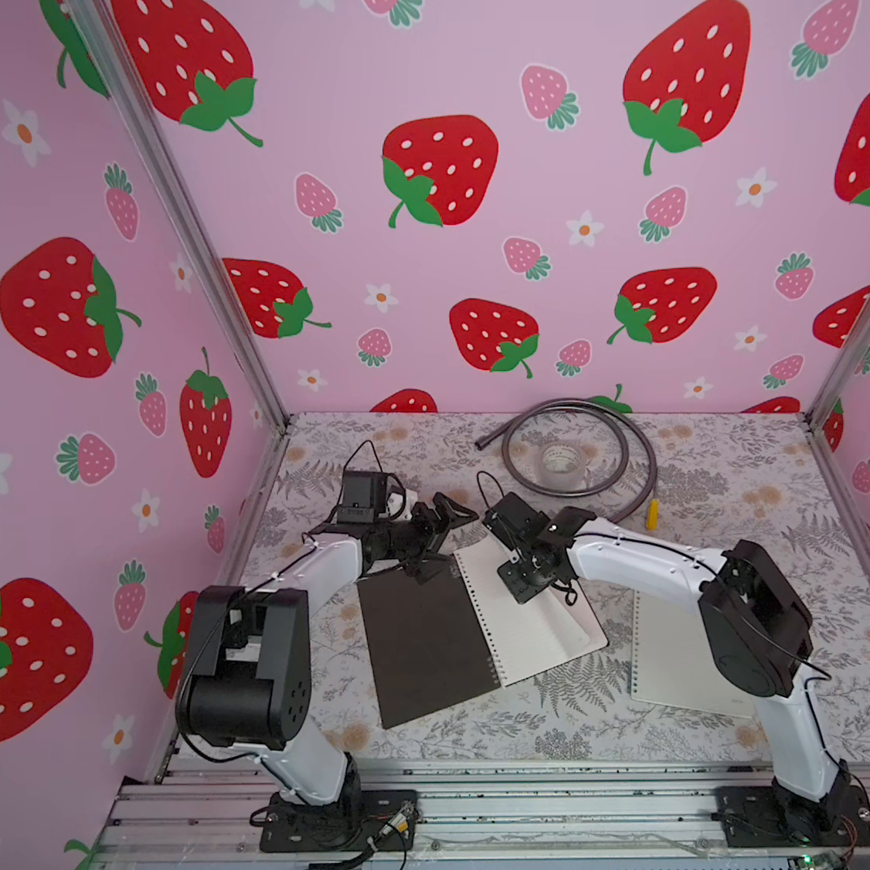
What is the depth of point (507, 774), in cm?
82.0
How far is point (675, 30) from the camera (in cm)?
75.0
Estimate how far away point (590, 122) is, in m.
0.84
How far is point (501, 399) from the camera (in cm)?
123.8
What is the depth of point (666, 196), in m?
0.92
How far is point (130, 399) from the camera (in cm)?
81.7
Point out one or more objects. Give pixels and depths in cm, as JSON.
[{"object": "aluminium rail frame", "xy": [487, 828], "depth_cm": 75.7}, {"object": "clear tape roll", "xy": [560, 463], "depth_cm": 115.7}]
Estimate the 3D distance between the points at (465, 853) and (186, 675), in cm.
46.8
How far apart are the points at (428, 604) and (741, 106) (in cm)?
90.3
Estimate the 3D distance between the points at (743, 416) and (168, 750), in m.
1.23
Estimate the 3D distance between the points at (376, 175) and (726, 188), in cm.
56.0
